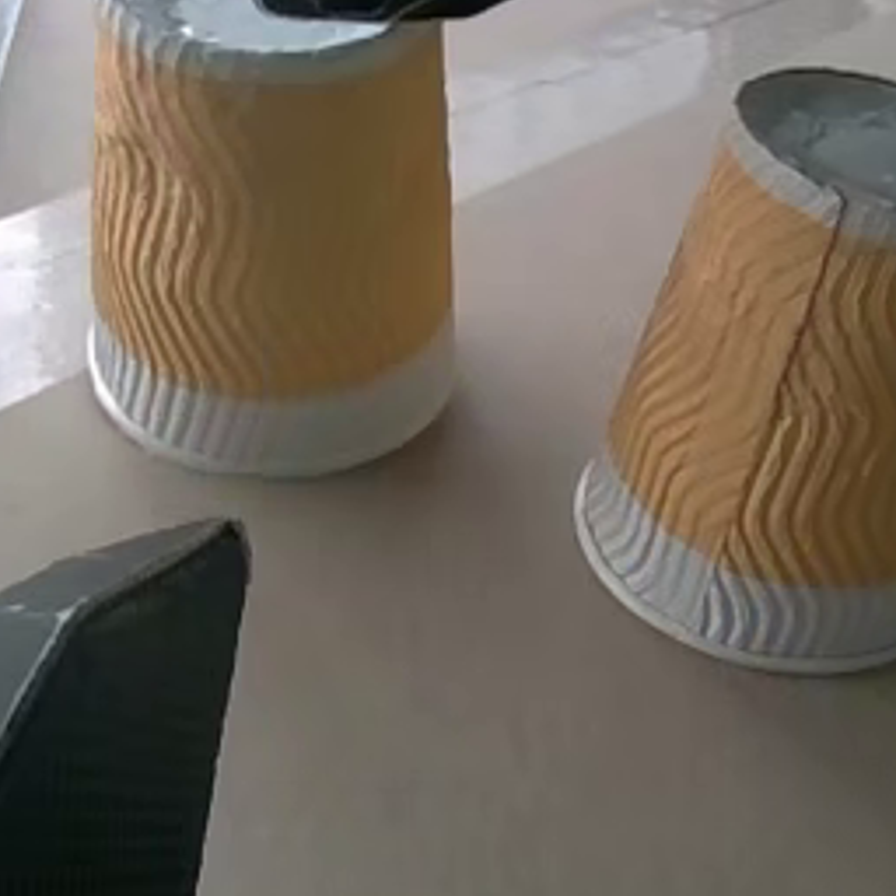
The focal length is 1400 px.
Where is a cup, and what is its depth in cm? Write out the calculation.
Location: (775, 491)
Endpoints: (731, 661), (880, 81)
Size in the image = sqrt((880 - 731)^2 + (661 - 81)^2) = 599 px
Actual size: about 9.6 cm
Depth = focal length * actual size / size in the image = 1400 * 9.6 / 599 = 22.4 cm
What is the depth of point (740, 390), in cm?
21.0
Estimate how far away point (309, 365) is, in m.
0.23
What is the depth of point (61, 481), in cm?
23.3
